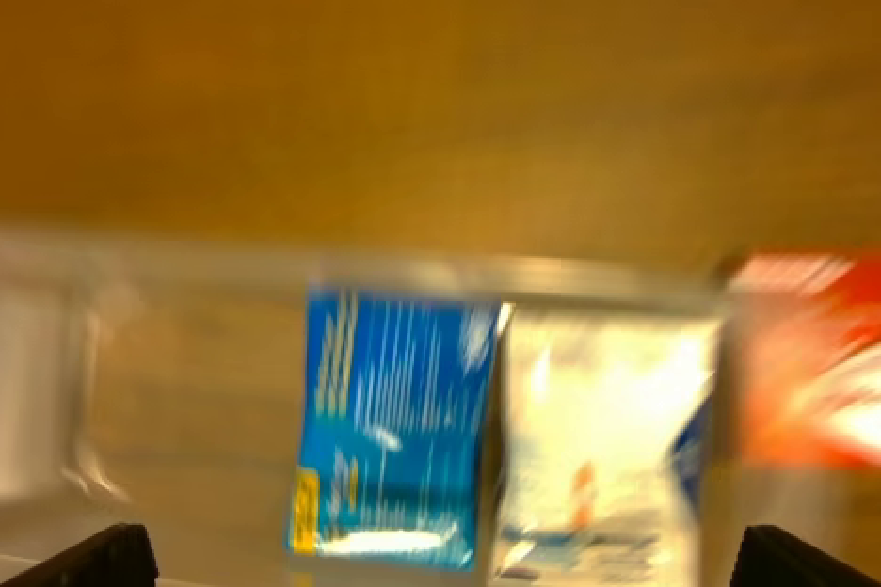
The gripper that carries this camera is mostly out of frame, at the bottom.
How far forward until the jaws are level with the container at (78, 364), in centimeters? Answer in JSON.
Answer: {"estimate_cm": 19.8}
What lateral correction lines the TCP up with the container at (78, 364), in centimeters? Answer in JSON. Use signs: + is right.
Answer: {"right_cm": -18.1}
